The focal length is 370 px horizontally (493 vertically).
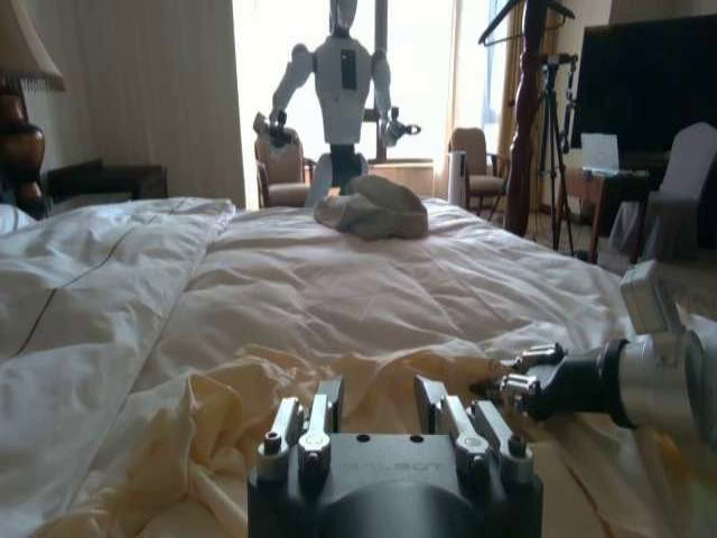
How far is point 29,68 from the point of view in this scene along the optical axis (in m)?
1.549

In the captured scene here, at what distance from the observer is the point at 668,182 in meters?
3.537

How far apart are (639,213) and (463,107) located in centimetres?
224.0

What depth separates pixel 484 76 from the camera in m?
4.777

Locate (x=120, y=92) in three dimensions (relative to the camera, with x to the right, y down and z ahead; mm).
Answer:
(-1968, -1083, 2913)

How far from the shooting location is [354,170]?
6.297 feet

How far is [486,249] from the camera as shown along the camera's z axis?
1.065 metres

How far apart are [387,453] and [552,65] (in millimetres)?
2999

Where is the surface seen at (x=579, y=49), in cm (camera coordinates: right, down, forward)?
(264.9, -204.2, 444.5)

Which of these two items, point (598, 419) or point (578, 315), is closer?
point (598, 419)

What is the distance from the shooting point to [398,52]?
4.643 meters

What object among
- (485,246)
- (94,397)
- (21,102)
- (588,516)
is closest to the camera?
(588,516)

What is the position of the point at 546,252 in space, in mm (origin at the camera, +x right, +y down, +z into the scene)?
(516, -40, 1028)

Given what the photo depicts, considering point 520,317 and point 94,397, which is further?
point 520,317

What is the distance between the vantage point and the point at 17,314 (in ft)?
1.908

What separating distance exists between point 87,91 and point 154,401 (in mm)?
3255

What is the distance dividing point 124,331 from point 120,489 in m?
0.275

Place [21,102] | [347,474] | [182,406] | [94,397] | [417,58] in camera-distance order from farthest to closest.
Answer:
[417,58] → [21,102] → [94,397] → [182,406] → [347,474]

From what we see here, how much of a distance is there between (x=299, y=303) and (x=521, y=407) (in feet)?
1.569

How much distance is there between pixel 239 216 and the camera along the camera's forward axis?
4.780 feet

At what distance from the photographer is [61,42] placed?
2532 mm

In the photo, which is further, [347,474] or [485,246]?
[485,246]

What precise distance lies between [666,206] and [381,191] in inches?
127.49
